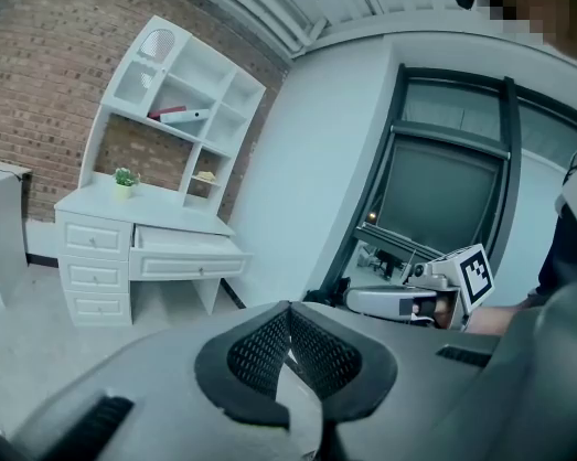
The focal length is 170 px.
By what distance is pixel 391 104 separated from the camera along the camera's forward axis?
3.166ft

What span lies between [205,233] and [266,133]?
1.175 m

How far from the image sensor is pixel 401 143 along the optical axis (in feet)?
3.565

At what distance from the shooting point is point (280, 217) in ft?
4.181

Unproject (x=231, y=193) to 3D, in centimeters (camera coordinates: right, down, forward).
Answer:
(-59.9, -38.3, 165.7)

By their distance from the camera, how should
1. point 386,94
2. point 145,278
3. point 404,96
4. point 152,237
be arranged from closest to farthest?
point 145,278
point 152,237
point 386,94
point 404,96

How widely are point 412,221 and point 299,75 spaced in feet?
5.775

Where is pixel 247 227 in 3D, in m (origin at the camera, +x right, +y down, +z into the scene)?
(-0.380, -0.024, 1.527)

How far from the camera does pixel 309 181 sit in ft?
3.726

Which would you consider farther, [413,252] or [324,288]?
[324,288]

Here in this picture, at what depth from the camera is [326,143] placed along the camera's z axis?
3.509 feet

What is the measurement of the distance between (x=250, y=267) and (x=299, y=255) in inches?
21.16

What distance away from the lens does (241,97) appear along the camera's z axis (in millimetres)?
1226

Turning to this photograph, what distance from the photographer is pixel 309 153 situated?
1156mm

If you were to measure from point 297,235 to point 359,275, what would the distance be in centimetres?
74.6

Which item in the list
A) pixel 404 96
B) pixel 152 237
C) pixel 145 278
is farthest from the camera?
pixel 404 96

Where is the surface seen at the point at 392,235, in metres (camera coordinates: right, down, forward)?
(0.693, 0.040, 1.013)

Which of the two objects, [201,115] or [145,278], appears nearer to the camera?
[145,278]

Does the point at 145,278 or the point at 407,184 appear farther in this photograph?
the point at 407,184

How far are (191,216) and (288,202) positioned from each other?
0.703 metres

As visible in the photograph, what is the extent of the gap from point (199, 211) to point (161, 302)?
81.9 centimetres

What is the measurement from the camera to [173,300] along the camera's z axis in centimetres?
120.0

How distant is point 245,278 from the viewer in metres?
1.468
